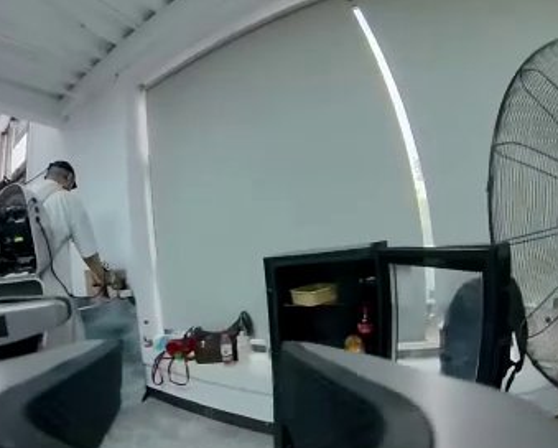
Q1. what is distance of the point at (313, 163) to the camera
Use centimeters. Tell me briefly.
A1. The depth is 142cm.

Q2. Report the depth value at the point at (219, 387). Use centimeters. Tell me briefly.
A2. Roughly 130cm.

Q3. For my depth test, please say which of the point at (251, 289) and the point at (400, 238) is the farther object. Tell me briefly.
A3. The point at (251, 289) is further.

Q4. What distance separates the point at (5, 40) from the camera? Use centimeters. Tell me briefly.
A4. It's about 93cm away.

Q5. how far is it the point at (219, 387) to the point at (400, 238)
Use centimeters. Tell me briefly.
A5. Around 130cm.

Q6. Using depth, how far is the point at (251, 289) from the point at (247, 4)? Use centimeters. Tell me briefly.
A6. Approximately 189cm.

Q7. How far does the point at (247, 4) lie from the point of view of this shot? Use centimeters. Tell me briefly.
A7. The camera is 138cm from the point at (247, 4).

